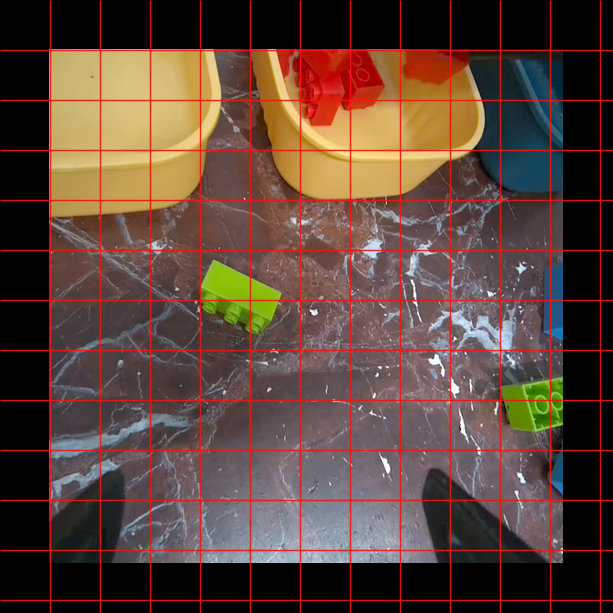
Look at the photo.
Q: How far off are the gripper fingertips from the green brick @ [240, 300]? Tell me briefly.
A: Around 0.114 m, I'd say.
